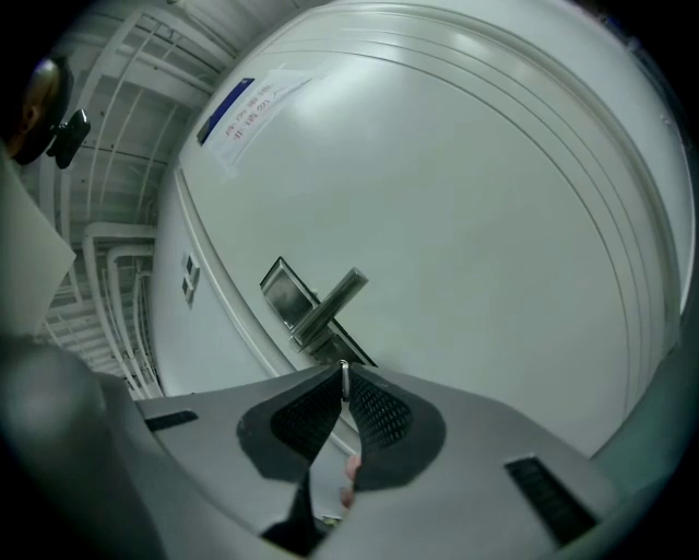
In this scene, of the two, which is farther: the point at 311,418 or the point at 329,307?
the point at 329,307

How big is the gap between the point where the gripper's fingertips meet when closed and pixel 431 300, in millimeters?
151

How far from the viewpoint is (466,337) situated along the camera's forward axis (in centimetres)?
18.9

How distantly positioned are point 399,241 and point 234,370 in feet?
1.936

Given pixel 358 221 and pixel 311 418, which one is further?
pixel 358 221

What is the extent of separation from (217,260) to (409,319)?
0.451 m

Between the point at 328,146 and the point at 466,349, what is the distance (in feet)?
1.226

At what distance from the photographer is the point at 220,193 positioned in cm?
31.9

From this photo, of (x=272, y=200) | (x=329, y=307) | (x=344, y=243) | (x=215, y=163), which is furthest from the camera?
(x=215, y=163)

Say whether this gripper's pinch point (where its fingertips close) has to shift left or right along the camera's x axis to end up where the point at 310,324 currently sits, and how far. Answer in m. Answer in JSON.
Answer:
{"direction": "left", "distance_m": 0.039}

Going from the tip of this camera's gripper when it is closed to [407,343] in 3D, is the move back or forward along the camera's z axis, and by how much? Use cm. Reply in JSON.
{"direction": "forward", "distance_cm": 11.0}

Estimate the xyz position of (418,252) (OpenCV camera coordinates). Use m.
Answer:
(0.089, -0.039, 0.201)

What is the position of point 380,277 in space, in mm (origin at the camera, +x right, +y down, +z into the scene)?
(42, -7, 219)

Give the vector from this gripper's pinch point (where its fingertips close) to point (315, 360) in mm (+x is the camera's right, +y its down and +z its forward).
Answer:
(-52, 80, 159)

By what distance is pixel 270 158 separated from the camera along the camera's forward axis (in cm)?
26.2

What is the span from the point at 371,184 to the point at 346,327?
0.692ft

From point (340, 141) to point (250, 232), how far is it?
23.2cm

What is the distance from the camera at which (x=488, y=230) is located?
0.171 meters

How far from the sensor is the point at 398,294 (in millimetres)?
214

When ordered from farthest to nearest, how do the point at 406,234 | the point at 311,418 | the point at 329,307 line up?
the point at 406,234
the point at 329,307
the point at 311,418

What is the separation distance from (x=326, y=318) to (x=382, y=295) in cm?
8.4

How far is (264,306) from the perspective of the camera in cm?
29.5

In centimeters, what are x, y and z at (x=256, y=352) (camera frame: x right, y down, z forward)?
(-21.9, 16.4, 34.1)

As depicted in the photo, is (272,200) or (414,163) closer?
(414,163)

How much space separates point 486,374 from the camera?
18.2 cm

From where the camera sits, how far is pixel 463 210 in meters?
0.179

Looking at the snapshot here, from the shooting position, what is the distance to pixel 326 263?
24.3 centimetres
